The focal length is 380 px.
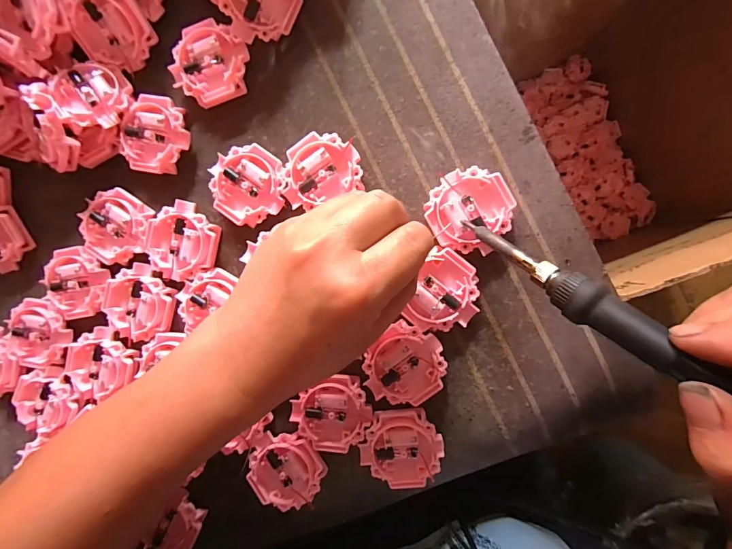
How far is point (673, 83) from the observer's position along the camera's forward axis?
639mm

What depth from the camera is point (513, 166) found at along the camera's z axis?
245 mm

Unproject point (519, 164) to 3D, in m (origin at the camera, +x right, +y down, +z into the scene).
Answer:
(0.099, -0.071, 0.244)

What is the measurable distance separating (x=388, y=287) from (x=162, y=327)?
194mm

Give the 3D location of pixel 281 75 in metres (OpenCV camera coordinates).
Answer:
(-0.059, -0.141, 0.268)

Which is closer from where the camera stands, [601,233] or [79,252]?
[79,252]

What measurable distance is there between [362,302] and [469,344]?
12.3cm

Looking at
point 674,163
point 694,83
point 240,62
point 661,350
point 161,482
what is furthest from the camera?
point 674,163

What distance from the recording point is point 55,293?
0.286 metres

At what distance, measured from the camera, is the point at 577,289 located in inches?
6.96

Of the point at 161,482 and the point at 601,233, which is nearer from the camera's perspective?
the point at 161,482

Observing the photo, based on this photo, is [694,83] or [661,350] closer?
[661,350]

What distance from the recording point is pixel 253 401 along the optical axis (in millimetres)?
187

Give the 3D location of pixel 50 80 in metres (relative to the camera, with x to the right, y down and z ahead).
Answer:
(-0.218, -0.134, 0.262)

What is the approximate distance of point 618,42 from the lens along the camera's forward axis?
692 mm

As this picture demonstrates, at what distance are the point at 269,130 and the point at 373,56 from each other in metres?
0.087

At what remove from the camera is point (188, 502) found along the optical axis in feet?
0.909

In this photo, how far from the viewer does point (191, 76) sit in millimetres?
262

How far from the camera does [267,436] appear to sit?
10.55 inches

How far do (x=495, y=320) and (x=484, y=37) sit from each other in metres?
0.184

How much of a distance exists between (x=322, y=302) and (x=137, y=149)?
21.2cm

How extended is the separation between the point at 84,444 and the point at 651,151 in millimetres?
960

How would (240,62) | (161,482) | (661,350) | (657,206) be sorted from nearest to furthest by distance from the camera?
(661,350) < (161,482) < (240,62) < (657,206)
